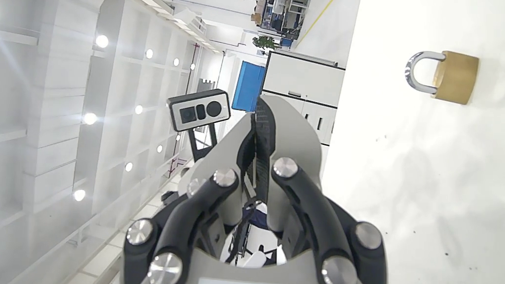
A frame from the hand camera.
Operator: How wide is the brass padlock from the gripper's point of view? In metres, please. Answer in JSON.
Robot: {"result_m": 0.043}
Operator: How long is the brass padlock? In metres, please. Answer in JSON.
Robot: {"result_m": 0.064}
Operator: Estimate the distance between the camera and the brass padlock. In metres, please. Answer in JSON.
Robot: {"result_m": 0.198}
